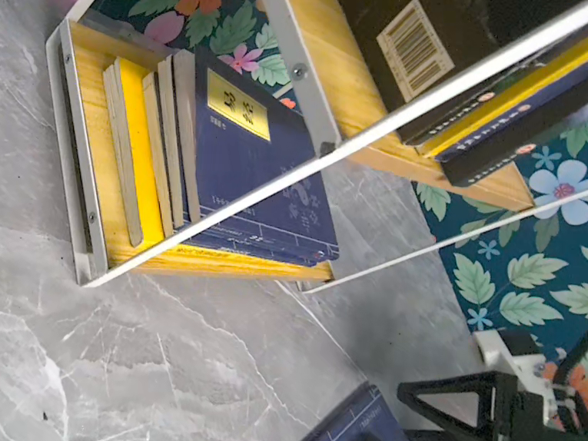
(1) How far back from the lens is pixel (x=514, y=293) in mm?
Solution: 966
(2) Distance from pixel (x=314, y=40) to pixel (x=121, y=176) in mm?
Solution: 173
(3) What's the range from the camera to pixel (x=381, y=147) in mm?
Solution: 275
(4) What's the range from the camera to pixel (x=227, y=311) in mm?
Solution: 471
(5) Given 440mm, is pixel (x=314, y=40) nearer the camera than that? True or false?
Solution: True
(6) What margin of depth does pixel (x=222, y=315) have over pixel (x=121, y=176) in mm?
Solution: 102
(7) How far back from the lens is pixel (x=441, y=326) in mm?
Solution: 849
